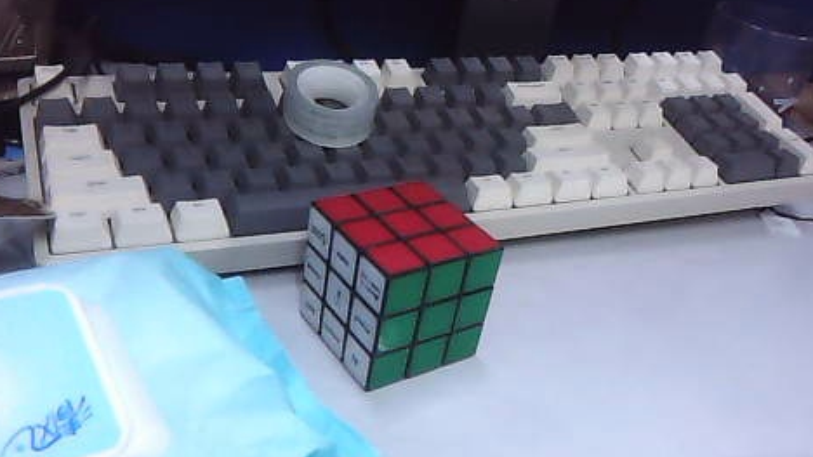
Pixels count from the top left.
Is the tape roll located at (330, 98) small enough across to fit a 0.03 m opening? No.
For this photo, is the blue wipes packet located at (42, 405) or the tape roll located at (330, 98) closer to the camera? The blue wipes packet.
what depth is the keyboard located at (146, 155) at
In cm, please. Approximately 36.4 cm.
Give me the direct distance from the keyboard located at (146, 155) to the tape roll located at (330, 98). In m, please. Approximately 0.100 m.
